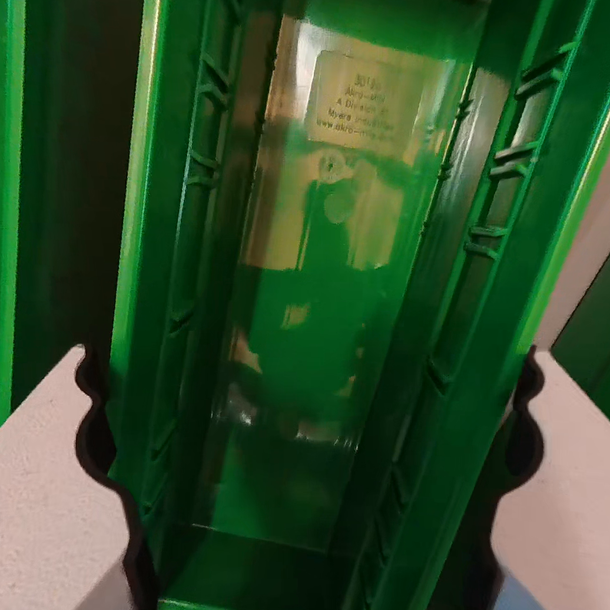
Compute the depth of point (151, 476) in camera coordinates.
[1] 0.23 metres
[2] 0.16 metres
2
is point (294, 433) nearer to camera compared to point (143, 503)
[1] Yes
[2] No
2
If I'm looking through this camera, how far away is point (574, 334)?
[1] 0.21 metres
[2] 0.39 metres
1
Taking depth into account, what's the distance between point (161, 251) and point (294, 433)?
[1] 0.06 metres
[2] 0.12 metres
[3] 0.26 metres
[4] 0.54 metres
2
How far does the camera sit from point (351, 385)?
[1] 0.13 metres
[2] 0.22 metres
2
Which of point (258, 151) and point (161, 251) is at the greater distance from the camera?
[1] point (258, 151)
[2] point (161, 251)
1
